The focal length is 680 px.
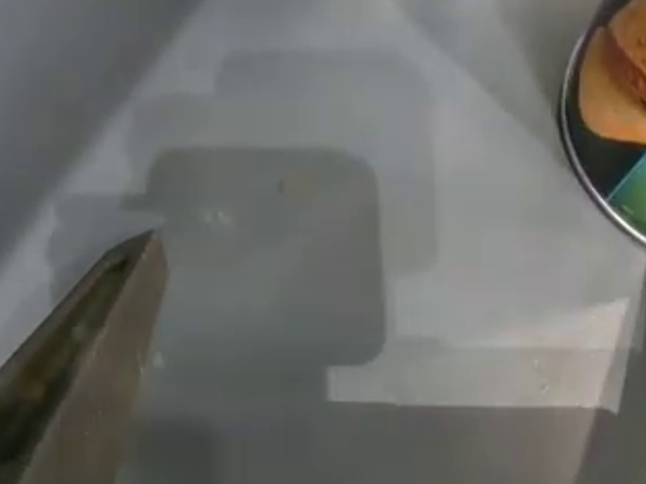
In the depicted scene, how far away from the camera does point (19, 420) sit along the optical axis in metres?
0.09

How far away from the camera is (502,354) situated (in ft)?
0.40

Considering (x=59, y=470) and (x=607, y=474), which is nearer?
(x=59, y=470)

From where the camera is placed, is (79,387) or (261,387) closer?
(79,387)

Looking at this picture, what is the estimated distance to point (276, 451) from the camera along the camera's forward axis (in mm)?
122

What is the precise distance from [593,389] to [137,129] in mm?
106

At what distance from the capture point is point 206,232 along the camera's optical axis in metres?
0.14

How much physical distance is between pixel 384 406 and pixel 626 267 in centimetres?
5.4

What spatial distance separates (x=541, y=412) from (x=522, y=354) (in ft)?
0.04

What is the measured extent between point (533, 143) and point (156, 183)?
0.08 metres

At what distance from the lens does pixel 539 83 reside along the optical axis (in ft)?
0.45

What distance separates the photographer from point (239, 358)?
129mm

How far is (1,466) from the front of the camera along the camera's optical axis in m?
0.08

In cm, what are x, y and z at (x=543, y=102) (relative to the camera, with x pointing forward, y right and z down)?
(13.7, 4.5, -2.8)

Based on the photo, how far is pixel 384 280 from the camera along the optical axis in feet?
0.42

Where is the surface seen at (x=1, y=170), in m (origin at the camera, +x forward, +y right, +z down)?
(0.149, -0.067, -0.014)

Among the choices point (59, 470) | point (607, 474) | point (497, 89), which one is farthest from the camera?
point (497, 89)

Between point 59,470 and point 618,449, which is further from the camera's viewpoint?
point 618,449

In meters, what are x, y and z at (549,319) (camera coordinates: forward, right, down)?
(0.124, 0.043, 0.015)

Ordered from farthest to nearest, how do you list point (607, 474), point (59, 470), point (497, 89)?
point (497, 89) → point (607, 474) → point (59, 470)

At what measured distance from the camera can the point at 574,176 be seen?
0.430 ft

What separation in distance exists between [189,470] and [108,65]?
88 mm

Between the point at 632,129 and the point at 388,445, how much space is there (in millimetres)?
70
